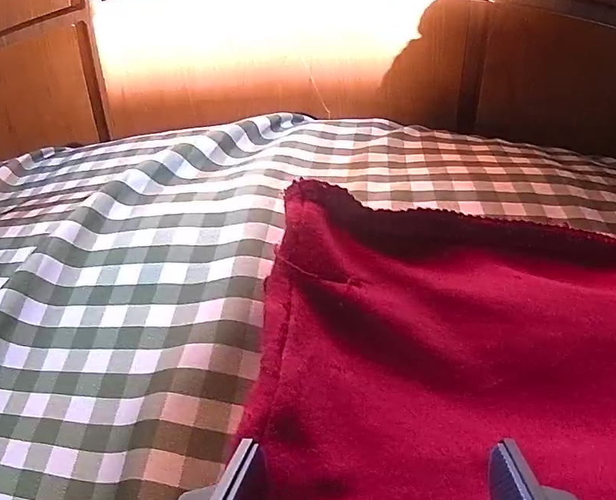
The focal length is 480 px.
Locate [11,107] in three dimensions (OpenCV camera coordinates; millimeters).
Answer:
(-369, -191, 485)

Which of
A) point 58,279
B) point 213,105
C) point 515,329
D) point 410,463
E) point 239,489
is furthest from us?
point 213,105

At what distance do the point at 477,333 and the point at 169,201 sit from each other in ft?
0.743

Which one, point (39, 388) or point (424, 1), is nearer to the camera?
point (39, 388)

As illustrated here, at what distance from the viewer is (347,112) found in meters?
0.475

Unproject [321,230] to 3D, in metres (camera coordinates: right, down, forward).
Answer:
(0.006, -0.009, 0.216)

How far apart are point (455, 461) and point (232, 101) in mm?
437

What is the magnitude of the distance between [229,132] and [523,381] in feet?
1.030

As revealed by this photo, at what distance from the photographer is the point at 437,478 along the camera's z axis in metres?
0.124

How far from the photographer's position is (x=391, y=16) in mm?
410

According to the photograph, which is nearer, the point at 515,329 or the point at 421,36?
the point at 515,329

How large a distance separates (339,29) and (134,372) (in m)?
0.362

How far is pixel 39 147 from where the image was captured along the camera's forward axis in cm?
52.0

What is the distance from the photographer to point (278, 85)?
468mm

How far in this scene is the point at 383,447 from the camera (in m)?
0.134

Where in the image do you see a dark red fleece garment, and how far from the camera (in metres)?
(567, 396), 0.141 metres

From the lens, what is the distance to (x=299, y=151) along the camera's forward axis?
376mm

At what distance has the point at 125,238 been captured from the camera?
11.31 inches
